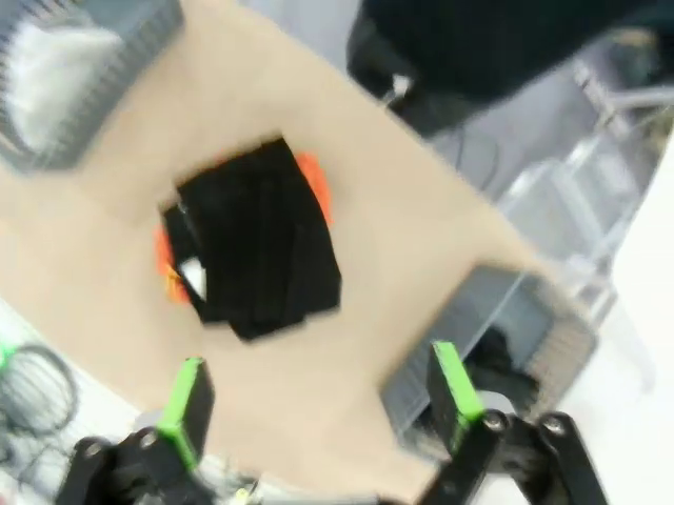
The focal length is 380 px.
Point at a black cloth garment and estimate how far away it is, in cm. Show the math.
Position in the image: (246, 216)
Endpoints: (203, 267), (322, 215)
Span in the image = √((322 − 203)² + (267 − 215)²) = 130 px
Actual span ≈ 14.1 cm
Distance = focal length × actual span / span in the image = 380 × 14.1 / 130 = 41.2 cm
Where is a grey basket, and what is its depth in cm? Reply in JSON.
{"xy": [145, 23], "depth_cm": 34.4}
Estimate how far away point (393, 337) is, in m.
0.57
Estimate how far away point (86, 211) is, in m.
0.46
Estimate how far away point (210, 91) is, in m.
0.47
